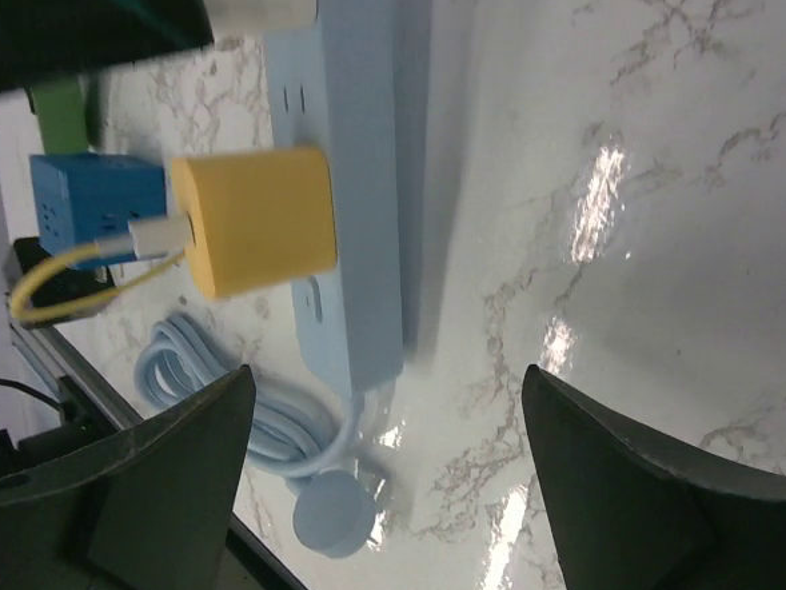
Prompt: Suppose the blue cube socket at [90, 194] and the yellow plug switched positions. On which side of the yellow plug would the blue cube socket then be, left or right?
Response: Right

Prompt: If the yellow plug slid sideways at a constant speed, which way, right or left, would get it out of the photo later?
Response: Right

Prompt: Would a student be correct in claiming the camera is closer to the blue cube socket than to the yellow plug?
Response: No

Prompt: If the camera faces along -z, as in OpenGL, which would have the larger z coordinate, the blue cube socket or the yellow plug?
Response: The yellow plug

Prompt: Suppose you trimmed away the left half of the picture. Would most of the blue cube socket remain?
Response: No

